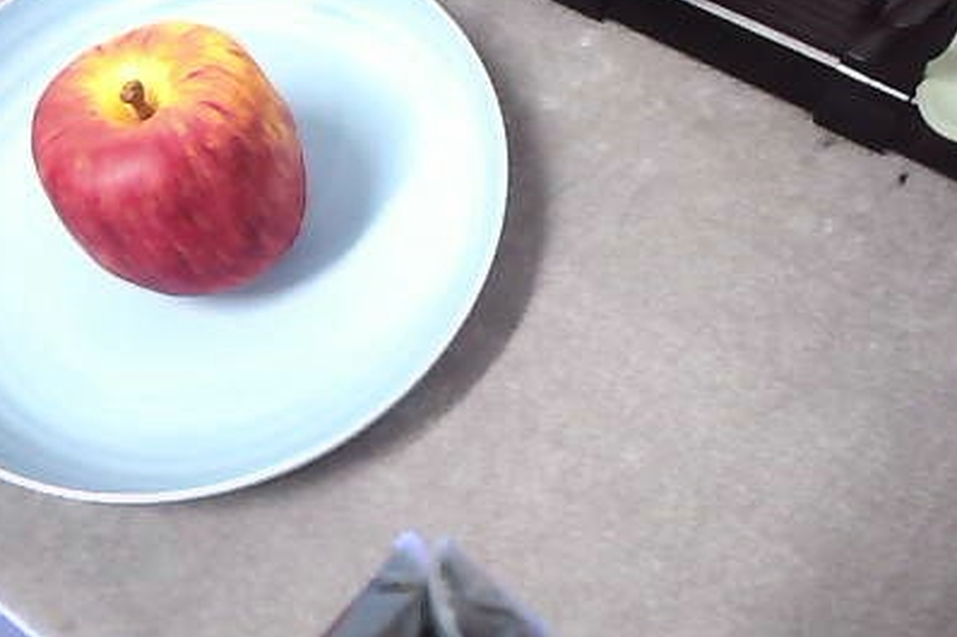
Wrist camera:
Checking the plate against the apple, the one with less depth is the apple.
The breadth of the apple is about 6.8 centimetres.
A string stretched from the apple at [171, 155] to the plate at [364, 275] would measure 7.8 centimetres.
